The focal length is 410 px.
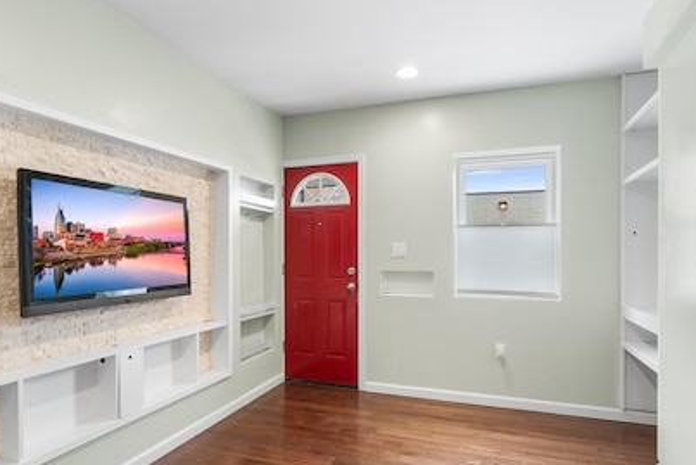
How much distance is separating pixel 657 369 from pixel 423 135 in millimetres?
2439

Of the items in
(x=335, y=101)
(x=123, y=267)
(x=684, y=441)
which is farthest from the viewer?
(x=335, y=101)

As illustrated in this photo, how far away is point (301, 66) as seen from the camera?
3.09 m

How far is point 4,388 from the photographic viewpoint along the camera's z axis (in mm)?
1884

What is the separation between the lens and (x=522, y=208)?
136 inches

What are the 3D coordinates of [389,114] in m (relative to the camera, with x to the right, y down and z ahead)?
(0.39, -1.05, 3.81)

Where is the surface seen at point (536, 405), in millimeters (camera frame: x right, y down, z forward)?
(1545, 1419, 3222)

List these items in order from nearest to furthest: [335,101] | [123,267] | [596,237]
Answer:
[123,267], [596,237], [335,101]

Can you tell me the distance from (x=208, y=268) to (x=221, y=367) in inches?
30.8

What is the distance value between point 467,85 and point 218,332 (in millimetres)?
2821

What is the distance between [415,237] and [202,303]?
6.12 ft

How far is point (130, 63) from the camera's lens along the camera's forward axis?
251 cm

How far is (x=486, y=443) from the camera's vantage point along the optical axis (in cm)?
266

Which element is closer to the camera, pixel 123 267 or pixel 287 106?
pixel 123 267

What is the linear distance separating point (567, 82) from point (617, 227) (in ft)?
3.99

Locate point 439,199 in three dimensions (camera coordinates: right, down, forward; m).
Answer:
(0.82, -0.28, 3.62)

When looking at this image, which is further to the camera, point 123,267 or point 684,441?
point 123,267

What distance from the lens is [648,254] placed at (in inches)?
118

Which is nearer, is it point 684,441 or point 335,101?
point 684,441

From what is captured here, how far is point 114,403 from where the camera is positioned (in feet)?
7.61

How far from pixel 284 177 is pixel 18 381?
273 cm

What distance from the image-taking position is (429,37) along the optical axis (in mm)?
2669

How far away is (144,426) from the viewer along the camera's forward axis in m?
2.48
